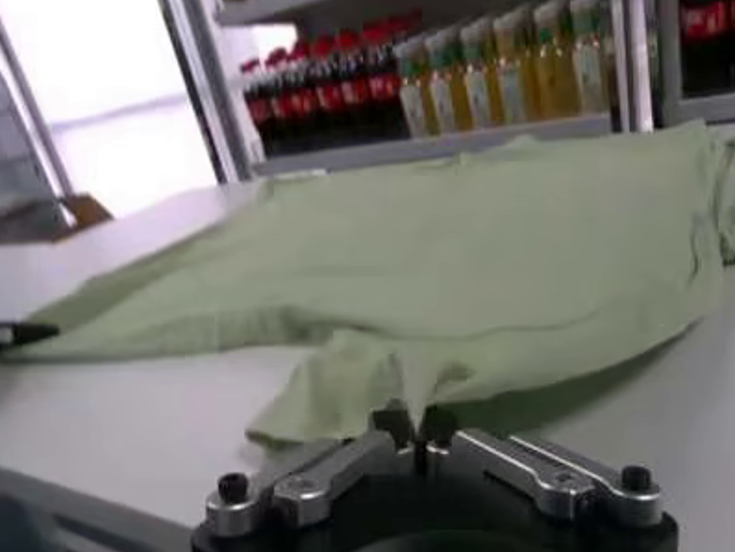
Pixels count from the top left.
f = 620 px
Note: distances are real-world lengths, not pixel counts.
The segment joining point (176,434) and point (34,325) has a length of 22.6 cm.
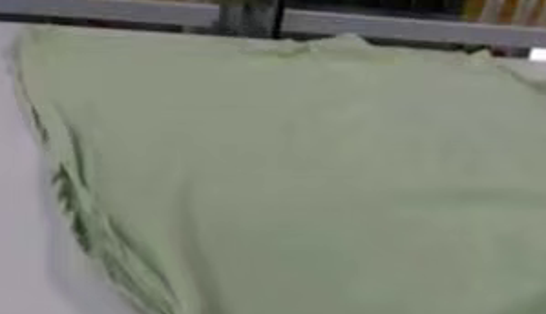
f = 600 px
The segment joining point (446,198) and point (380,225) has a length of 6.5 cm.
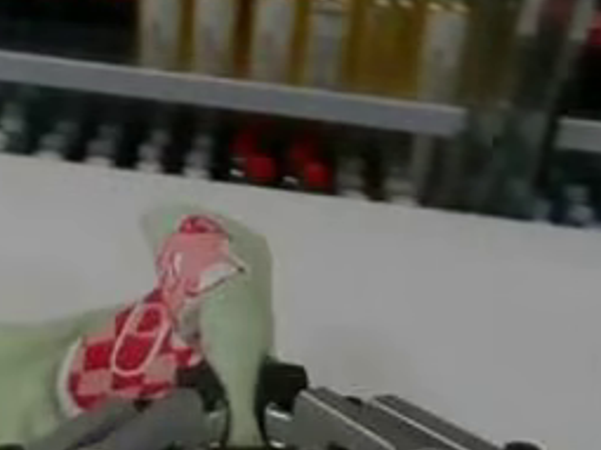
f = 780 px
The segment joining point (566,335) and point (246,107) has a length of 61.8 cm.
